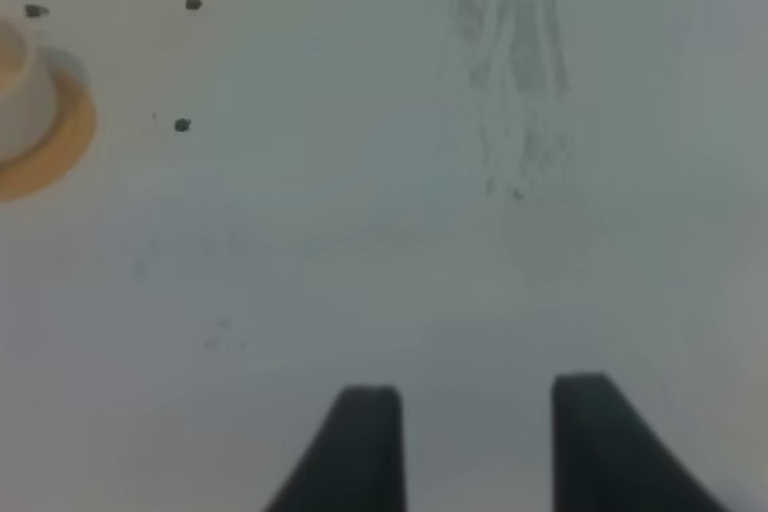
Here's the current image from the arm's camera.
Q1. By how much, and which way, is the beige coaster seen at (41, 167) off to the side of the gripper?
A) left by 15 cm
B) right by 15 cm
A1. A

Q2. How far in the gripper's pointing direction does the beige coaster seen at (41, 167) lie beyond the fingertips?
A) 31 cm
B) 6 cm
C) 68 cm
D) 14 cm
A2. A

